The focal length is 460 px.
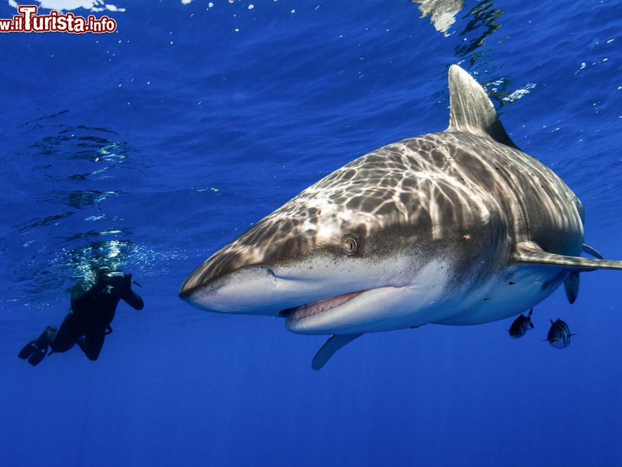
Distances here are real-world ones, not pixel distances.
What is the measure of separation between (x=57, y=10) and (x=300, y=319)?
8841mm

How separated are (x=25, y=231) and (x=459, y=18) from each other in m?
15.2

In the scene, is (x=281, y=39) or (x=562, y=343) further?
(x=281, y=39)

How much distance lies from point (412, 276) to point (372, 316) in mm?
329

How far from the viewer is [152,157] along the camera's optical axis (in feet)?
44.7

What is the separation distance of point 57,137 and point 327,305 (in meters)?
11.2

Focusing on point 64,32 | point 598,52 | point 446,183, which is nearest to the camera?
point 446,183

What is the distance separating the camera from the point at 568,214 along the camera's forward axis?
4.48m

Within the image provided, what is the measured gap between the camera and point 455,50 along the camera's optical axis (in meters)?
12.0

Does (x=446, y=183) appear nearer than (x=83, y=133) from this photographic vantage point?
Yes

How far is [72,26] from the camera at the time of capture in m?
8.82

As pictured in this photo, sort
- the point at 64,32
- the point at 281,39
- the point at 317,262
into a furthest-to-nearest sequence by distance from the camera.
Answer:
the point at 281,39 > the point at 64,32 > the point at 317,262

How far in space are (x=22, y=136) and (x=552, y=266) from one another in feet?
39.1

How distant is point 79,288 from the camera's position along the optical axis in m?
13.6

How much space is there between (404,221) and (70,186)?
13393mm

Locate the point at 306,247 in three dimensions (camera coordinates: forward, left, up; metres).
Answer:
(2.24, 0.02, -0.07)

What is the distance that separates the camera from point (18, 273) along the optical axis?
68.0ft

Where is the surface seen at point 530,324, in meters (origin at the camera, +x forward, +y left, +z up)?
(6.29, -3.03, -1.26)

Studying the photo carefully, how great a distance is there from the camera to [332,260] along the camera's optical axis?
7.48 ft

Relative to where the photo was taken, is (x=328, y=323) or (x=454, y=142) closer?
(x=328, y=323)

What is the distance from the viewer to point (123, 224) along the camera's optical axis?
1732cm

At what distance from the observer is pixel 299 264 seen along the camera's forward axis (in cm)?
221

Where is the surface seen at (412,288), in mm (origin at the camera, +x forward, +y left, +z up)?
(2678, -596, -322)
